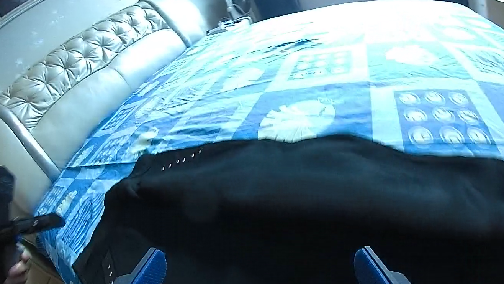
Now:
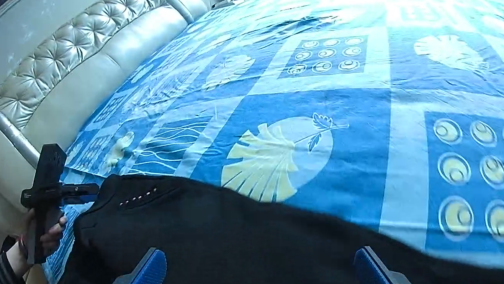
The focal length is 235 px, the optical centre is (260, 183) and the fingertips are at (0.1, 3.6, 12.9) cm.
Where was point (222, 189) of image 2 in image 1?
[263, 139]
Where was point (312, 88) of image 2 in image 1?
[314, 84]
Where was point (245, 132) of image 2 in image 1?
[269, 111]
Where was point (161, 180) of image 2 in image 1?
[203, 146]
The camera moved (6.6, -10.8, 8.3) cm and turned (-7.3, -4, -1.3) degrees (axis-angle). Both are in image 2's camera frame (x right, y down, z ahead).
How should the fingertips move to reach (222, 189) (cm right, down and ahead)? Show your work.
Match in image 1: (263, 139)
Lens distortion: small
Without the rotation = (263, 139) rotated by (7.3, 4, 1.3) degrees = (281, 107)
Shift in y = 107 - 189 = -82 px
Pixels from centre = 107 - 183 = -76 px
Depth = (focal length * move down - pixels from centre * move ahead) / shift = (235 * (-10.8) - (-76) * 8.3) / (-82) = (-2538 - (-630.8)) / (-82) = -1907.2 / (-82) = 23.3 cm
Right of the camera = (x - centre x) * depth / focal length = (222 - 260) * 23.3 / 235 = -3.8 cm
Down from the camera = (y - centre y) * depth / focal length = (189 - 183) * 23.3 / 235 = 0.6 cm
Offset = (right, down, depth) - fingertips = (-3.8, 0.6, 23.3) - (0.1, 3.6, 12.9) = (-3.9, -3.0, 10.4) cm
Between the fingers? no
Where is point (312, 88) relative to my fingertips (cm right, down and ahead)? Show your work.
Match in image 1: (314, 84)
Lens distortion: too large to triangulate
Depth by eye ≈ 29.3 cm
Right of the camera ≈ 6.9 cm
Down from the camera ≈ -12.8 cm
Offset = (right, down, depth) - fingertips = (6.9, -12.8, 29.3) - (0.1, 3.6, 12.9) = (6.8, -16.4, 16.4) cm
Between the fingers? no
